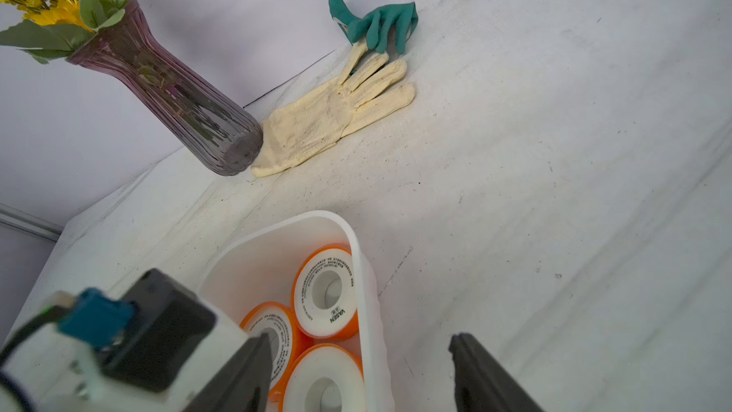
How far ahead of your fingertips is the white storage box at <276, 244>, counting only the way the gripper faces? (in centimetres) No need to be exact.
Around 15 cm.

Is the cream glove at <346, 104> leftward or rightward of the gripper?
Left.

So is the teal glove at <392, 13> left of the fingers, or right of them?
Right.

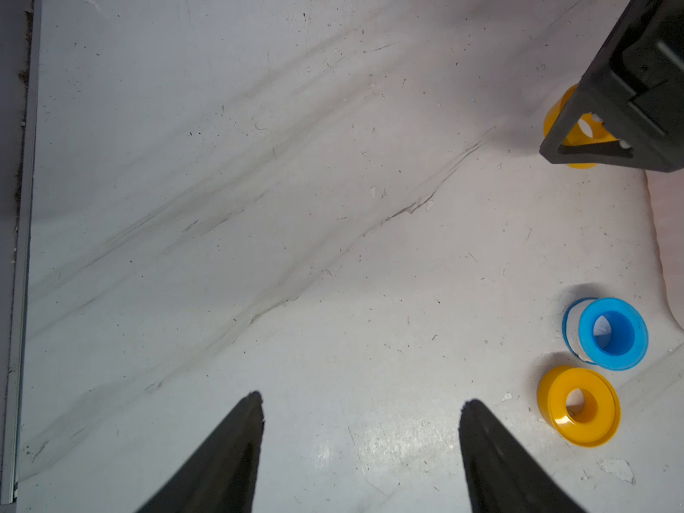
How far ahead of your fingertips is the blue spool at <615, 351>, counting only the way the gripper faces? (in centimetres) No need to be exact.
Around 11 cm.

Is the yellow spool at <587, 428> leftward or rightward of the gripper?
Right.

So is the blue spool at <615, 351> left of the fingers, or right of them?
Right.

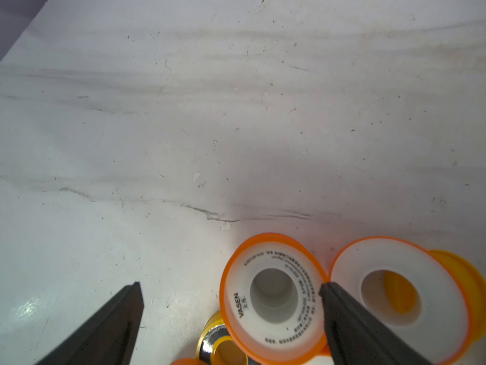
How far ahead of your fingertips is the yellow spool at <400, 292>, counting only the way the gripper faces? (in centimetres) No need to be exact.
Around 4 cm.

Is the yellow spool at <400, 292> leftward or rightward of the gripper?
Right.

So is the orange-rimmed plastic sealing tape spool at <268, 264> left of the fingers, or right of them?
Right.

